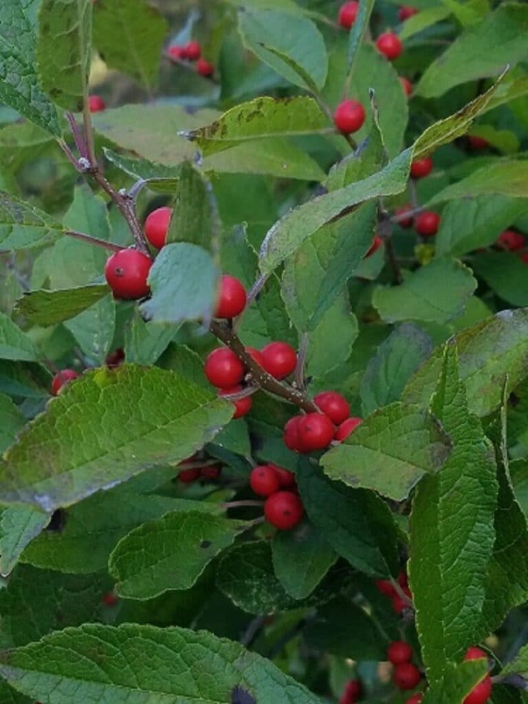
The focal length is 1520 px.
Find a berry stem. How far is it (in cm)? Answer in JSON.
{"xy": [258, 371], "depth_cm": 25.5}
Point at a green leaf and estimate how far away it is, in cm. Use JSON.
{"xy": [452, 530], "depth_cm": 24.0}
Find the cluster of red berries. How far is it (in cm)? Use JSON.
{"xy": [278, 495], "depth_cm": 28.7}
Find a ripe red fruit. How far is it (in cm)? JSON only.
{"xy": [128, 274], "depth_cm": 23.2}
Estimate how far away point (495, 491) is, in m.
0.242
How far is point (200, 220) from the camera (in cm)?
20.7
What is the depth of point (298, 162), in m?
0.340
